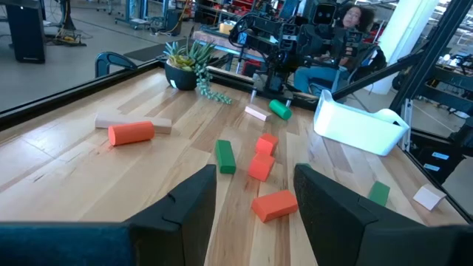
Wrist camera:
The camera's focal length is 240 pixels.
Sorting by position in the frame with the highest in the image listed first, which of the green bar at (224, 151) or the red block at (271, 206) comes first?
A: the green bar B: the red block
A: the green bar

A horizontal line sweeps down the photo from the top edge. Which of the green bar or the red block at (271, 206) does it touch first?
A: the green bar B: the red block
A: the green bar

